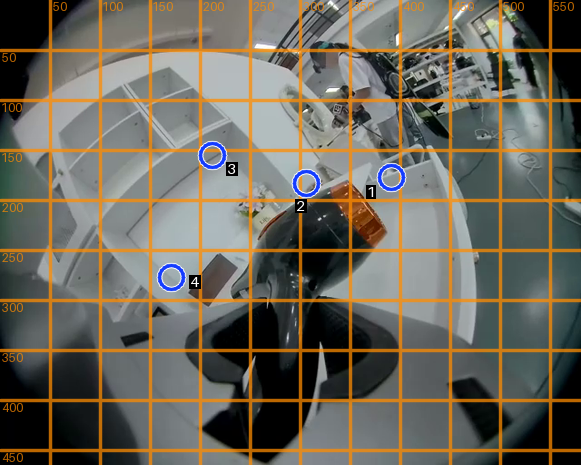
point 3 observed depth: 66 centimeters.
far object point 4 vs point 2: Point 2.
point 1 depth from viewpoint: 34 centimeters.
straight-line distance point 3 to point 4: 68 centimeters.
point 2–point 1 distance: 77 centimeters.
